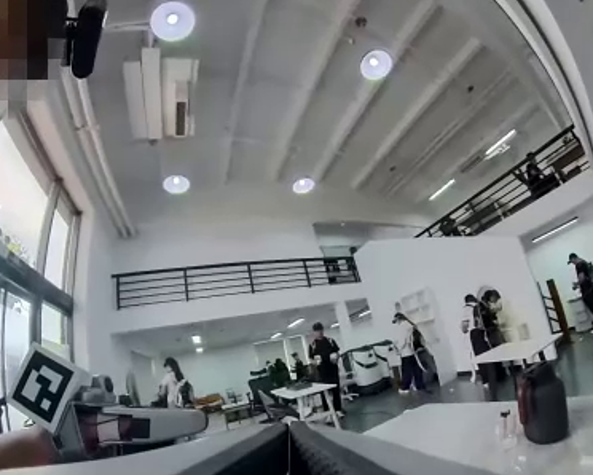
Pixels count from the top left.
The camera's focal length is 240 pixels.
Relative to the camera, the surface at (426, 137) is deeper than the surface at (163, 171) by 112 centimetres.
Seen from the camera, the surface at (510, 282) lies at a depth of 302 centimetres.
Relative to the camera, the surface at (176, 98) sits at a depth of 308 centimetres.
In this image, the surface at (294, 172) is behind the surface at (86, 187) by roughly 366 centimetres.
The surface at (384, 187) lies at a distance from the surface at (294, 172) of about 325 centimetres.
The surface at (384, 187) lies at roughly 822 centimetres from the camera.
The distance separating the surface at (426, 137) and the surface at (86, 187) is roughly 799 centimetres.
